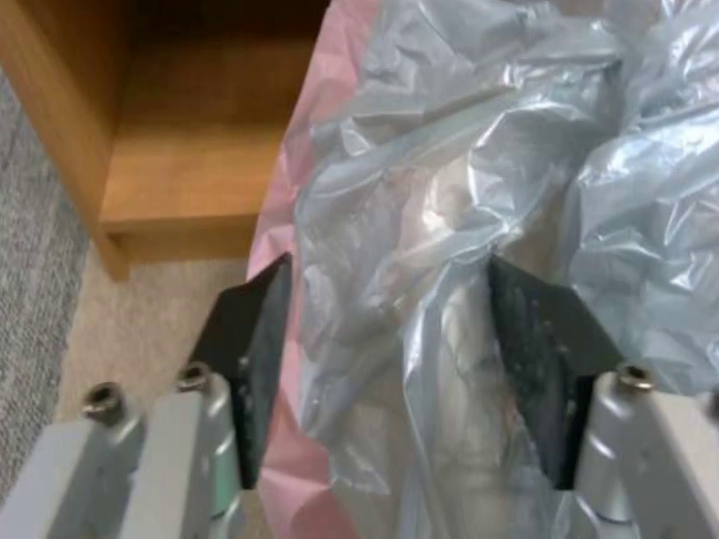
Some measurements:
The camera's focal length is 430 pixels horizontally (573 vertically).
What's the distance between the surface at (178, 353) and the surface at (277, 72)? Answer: 24.1 cm.
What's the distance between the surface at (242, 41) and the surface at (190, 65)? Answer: 6.1 cm.
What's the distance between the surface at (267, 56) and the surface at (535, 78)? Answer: 39.4 cm.
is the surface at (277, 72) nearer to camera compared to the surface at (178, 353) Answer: No.
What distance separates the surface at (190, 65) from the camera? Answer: 45.3 cm.
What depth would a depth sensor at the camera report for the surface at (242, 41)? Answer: 47.6 cm.
